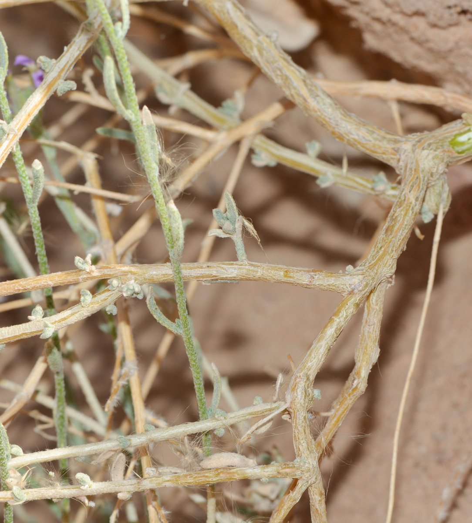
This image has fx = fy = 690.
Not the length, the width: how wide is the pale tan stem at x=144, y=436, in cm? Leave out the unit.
0.2
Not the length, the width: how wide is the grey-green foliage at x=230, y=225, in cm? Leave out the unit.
0.7
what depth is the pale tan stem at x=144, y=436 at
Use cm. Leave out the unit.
12.9
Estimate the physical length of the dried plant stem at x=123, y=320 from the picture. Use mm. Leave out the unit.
88
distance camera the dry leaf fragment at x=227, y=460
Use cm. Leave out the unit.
12.7
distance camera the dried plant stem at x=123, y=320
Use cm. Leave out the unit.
16.2
